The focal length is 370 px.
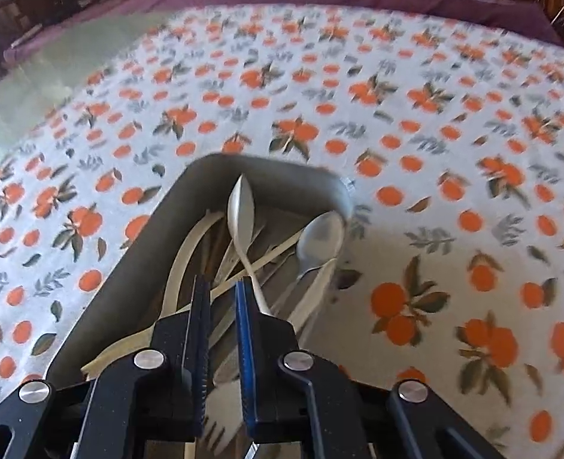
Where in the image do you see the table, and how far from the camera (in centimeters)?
(33, 75), 58.3 centimeters

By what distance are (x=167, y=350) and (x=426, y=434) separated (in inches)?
2.49

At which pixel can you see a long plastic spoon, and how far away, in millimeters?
(242, 207), 251 millimeters

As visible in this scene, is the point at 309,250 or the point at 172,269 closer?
the point at 172,269

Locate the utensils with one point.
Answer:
[247,256]

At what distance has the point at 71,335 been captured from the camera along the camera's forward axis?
17.9cm

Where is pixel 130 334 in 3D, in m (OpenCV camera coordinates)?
(-0.100, 0.073, 0.228)

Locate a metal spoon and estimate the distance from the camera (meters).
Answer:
[320,240], 0.255 meters

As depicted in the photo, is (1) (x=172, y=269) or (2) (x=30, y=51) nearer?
(1) (x=172, y=269)

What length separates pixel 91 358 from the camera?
0.19m

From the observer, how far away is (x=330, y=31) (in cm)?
49.5

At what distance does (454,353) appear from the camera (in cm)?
20.8

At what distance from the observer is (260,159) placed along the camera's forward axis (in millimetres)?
255

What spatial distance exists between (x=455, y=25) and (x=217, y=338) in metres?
0.58

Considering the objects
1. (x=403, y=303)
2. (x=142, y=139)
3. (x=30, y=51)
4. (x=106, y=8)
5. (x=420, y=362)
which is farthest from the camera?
(x=106, y=8)

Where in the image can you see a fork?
[224,432]

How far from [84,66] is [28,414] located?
2.199 feet

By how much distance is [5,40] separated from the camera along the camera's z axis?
1.16 meters

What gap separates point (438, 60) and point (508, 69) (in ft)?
0.35

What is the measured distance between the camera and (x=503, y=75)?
0.39m

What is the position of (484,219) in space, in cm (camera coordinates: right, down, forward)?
(16.5, -0.5, 26.6)

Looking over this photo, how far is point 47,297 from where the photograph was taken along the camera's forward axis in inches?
10.17
